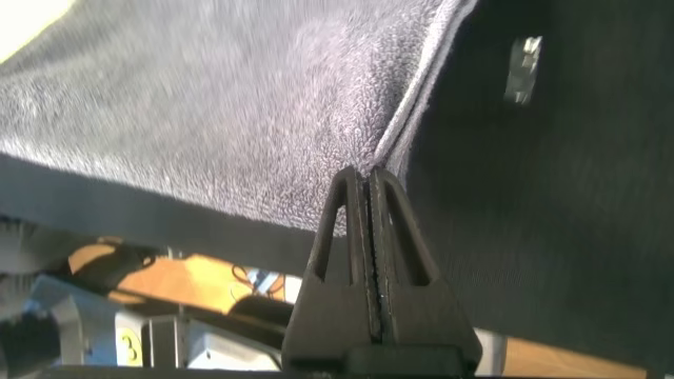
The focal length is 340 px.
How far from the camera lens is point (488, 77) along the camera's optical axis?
194mm

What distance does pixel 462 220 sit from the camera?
0.726 ft

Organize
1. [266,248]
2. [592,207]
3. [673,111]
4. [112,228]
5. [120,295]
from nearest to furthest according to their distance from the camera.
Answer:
1. [673,111]
2. [592,207]
3. [266,248]
4. [112,228]
5. [120,295]

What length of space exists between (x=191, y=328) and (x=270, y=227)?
0.215m

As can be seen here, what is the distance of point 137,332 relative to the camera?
411 millimetres

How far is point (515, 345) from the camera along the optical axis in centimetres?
22.8

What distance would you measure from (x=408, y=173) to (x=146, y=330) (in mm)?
376

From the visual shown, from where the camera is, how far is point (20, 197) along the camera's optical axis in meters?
0.510

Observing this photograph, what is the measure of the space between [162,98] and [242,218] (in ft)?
0.391

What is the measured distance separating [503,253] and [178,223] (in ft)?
1.000

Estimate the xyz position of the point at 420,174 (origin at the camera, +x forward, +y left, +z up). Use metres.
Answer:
(0.226, -0.057, 0.013)

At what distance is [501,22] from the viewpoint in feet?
0.598

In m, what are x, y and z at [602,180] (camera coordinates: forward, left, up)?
(0.183, -0.145, 0.007)

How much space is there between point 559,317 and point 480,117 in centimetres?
13.4

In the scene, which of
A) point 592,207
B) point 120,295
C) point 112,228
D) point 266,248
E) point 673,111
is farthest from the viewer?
point 120,295

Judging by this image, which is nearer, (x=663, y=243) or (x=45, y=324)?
(x=663, y=243)

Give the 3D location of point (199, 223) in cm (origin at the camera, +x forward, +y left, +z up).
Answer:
(34.0, 13.4, -3.0)

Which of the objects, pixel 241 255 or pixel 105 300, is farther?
pixel 105 300

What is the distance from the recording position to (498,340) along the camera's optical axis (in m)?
0.232

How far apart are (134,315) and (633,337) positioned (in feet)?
1.597

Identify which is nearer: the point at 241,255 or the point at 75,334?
the point at 241,255

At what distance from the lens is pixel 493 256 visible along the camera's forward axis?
8.61 inches

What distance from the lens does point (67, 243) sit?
1.101 meters
